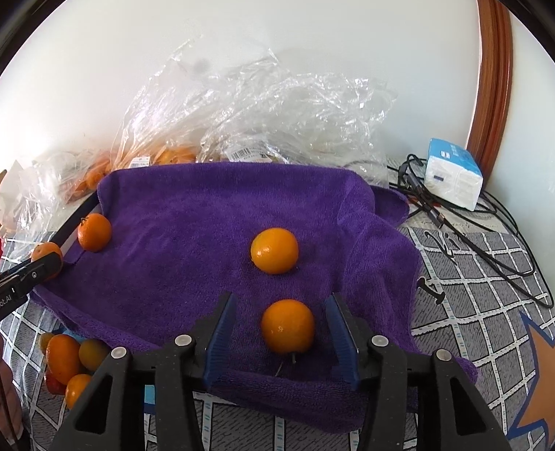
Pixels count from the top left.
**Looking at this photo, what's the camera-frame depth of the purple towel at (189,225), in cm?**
21.2 cm

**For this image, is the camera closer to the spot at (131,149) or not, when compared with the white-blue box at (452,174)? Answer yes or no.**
no

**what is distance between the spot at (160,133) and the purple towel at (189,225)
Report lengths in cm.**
20.7 cm

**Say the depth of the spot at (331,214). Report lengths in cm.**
21.5 cm

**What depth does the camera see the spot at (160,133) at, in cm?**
31.0 cm

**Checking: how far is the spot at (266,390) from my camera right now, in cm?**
8.0 cm

